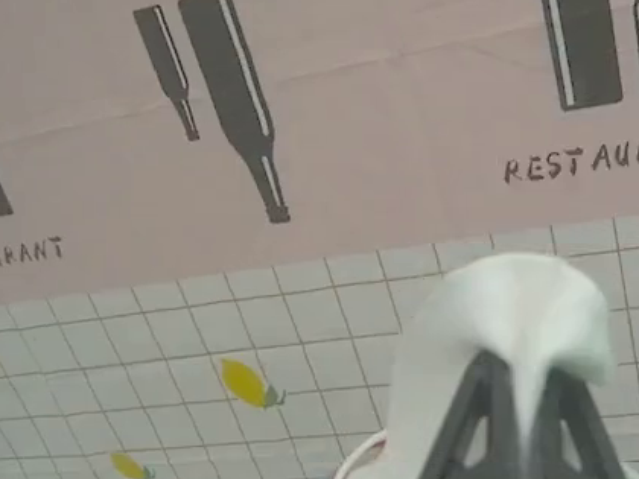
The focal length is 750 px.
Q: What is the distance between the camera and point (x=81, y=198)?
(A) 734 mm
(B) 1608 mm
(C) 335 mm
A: A
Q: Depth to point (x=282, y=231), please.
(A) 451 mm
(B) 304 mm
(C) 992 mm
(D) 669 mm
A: D
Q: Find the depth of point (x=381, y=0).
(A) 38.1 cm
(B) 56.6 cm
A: B
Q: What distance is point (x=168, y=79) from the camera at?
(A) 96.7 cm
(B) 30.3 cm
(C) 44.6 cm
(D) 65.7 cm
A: D
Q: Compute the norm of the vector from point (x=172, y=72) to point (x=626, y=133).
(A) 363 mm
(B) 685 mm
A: A
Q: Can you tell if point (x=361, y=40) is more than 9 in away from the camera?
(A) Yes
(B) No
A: A
